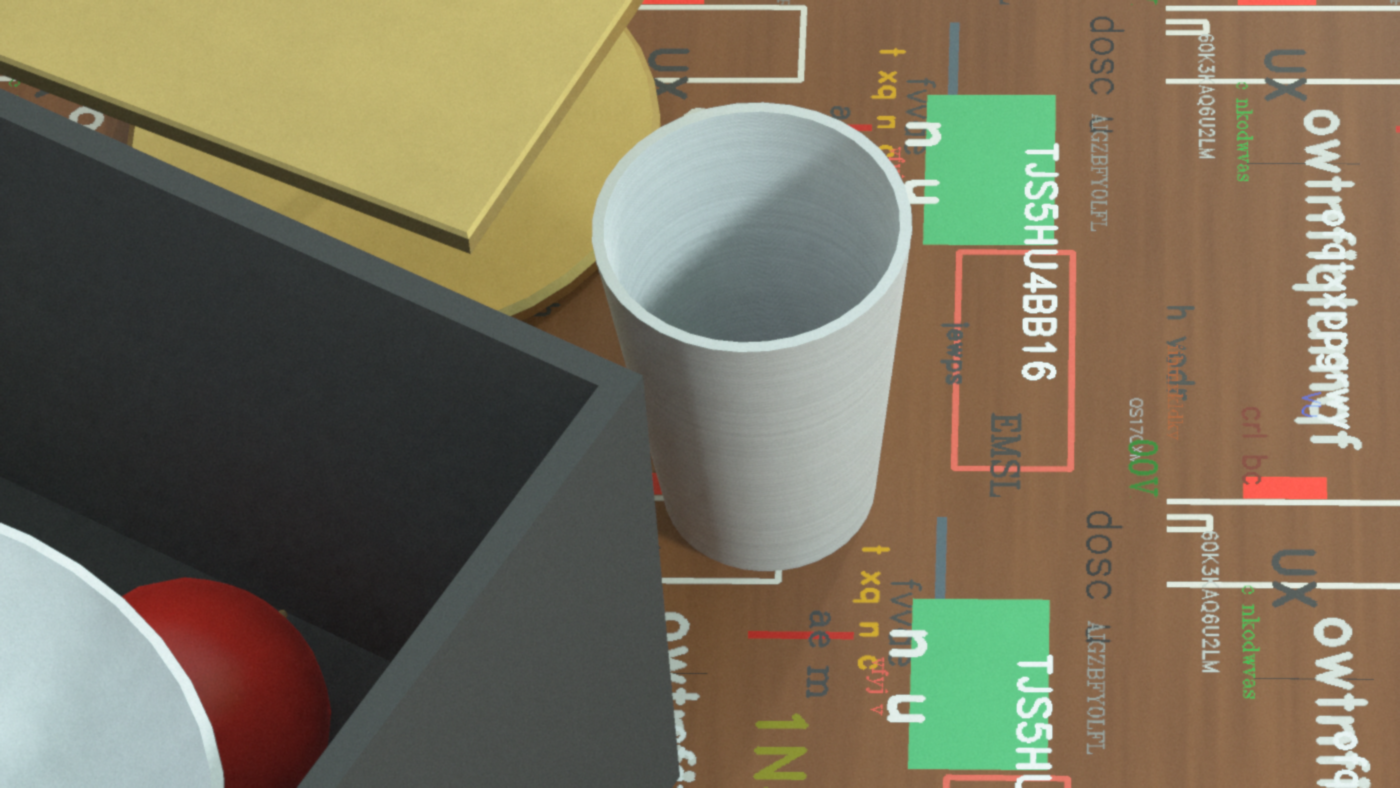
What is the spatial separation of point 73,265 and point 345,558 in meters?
0.106

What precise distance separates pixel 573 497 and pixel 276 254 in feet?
0.338

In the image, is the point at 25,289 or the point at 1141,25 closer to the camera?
the point at 25,289

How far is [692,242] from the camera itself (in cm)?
159.9

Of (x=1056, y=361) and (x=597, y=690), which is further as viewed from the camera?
(x=1056, y=361)

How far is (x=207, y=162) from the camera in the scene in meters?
1.704

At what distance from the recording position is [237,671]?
152.2 cm

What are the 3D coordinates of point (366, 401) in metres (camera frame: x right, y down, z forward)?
(-0.082, 0.002, 1.510)

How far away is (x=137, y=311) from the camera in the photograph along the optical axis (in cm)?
153.9

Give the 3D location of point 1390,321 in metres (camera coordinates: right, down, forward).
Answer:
(0.187, -0.020, 1.660)

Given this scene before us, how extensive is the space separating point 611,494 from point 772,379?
91 mm

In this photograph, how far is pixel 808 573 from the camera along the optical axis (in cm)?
161.8

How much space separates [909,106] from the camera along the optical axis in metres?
1.714

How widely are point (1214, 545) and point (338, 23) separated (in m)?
0.276

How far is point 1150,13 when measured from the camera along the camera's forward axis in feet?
5.678

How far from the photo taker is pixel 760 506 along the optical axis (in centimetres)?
159.0

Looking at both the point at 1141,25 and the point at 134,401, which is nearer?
the point at 134,401

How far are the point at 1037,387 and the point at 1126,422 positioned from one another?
2.7 cm

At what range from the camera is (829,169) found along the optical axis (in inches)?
62.13

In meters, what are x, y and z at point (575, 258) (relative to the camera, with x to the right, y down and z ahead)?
(-0.034, -0.037, 1.677)

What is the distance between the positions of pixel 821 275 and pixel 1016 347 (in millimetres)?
78
